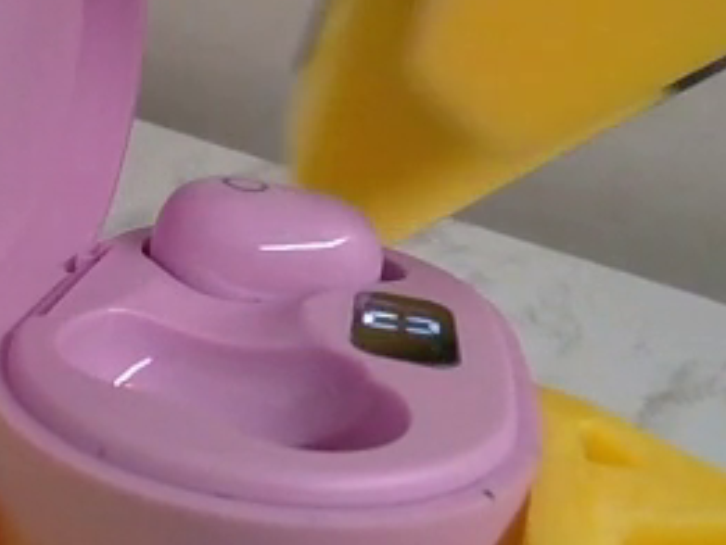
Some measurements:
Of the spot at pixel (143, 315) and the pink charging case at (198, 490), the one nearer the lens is the pink charging case at (198, 490).
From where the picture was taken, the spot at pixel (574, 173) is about 78.2cm away.
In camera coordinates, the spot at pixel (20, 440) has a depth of 6.6cm.
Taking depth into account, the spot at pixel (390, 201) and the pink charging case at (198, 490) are 9.4cm apart.
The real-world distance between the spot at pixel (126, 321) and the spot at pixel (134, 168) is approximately 67.9cm.
